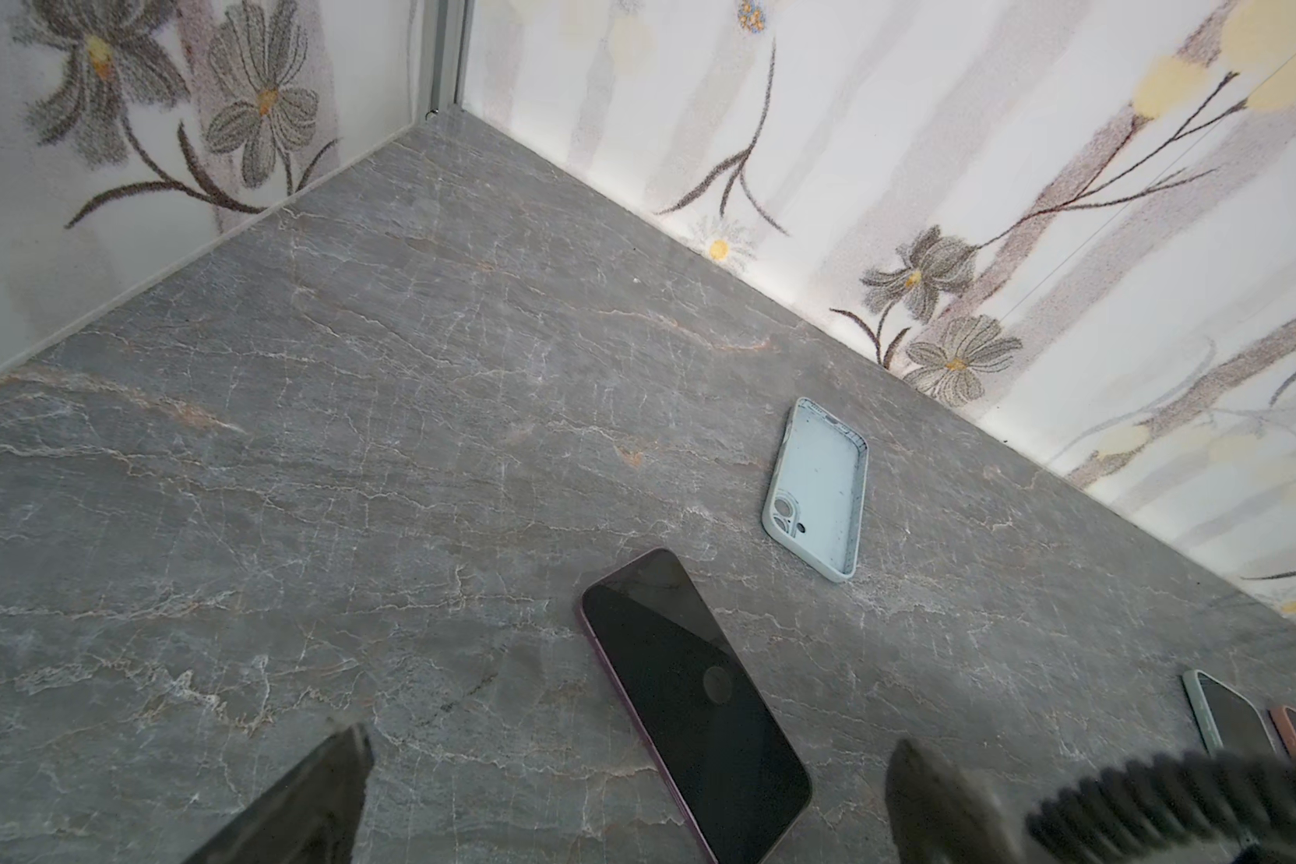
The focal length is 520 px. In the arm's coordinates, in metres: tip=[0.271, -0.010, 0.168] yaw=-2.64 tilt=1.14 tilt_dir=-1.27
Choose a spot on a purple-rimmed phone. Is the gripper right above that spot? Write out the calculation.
Purple-rimmed phone: at (695, 711)
Where the gripper would land: (464, 825)
Gap right in the picture: about 0.108 m
Gap up in the picture: about 0.047 m
Picture right, in the arm's axes = (cos(yaw), sin(yaw)) = (cos(-2.64), sin(-2.64)) = (-0.877, -0.481)
Picture up, in the arm's axes = (-sin(yaw), cos(yaw)) = (0.481, -0.877)
Move = gap right * picture right + gap up * picture up = 0.108 * (-0.877, -0.481) + 0.047 * (0.481, -0.877) = (-0.072, -0.093) m
Goal = tip + move = (0.271, -0.010) + (-0.072, -0.093) = (0.199, -0.103) m
Distance to move = sqrt((-0.072)^2 + (-0.093)^2) = 0.118 m
Lined up (within 0.02 m)? 0.118 >= 0.02, so no
